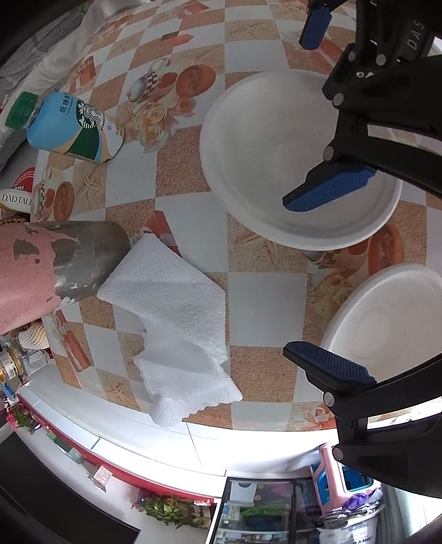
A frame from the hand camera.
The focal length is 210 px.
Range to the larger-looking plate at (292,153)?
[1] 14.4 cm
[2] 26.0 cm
1
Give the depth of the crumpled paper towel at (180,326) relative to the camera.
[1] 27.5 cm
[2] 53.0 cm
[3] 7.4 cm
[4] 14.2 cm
4
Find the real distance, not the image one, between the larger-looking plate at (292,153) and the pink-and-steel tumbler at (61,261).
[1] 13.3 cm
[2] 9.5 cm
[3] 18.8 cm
3
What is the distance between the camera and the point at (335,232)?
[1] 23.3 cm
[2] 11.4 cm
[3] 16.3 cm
2
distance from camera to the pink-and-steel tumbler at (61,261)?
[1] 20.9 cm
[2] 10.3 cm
2
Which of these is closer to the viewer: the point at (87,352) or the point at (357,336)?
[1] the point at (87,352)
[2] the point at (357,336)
2
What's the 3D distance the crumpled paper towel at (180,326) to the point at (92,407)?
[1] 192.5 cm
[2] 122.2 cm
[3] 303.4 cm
1
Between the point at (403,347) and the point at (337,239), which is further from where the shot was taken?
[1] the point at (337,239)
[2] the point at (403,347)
2
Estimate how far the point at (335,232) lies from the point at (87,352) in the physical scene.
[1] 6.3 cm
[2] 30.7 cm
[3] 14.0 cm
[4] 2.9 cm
2
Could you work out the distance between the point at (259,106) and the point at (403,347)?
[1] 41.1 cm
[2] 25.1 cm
2
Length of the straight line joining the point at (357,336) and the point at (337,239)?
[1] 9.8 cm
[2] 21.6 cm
1
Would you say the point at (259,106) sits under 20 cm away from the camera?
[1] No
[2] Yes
2
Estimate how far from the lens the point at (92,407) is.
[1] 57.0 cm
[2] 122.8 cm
2
